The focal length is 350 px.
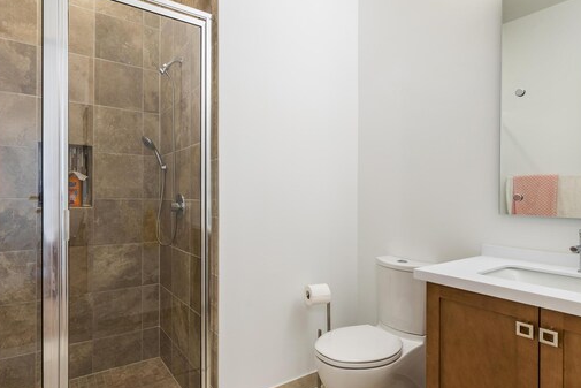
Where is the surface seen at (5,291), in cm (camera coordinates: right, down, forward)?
(-135, 46, 157)

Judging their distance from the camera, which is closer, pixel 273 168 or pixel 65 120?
pixel 65 120

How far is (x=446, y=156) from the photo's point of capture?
1.85 metres

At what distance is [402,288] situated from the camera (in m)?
1.82

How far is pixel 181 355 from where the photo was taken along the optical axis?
174 centimetres

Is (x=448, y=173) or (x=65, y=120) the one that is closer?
(x=65, y=120)

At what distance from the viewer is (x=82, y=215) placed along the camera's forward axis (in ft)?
4.76

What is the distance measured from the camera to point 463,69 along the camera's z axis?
1.79 meters

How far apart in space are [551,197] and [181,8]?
5.96 feet

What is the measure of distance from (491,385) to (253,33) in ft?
5.84

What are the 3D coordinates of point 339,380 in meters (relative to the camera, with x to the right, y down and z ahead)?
(0.20, 0.77, 1.48)

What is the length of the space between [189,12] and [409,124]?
129 centimetres

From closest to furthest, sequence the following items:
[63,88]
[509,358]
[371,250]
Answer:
[509,358] → [63,88] → [371,250]

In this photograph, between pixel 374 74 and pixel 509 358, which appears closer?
pixel 509 358

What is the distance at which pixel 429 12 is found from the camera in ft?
6.37

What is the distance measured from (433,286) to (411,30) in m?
1.43

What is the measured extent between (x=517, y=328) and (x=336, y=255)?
3.80ft

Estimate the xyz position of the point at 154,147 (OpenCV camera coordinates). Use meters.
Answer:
(-0.65, -0.22, 1.64)

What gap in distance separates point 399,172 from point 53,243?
5.77 feet

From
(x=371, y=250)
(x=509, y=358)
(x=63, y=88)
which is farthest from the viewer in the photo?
(x=371, y=250)

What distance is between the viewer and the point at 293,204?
6.51ft

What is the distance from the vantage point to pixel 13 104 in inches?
59.0

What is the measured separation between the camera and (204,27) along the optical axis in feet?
5.71
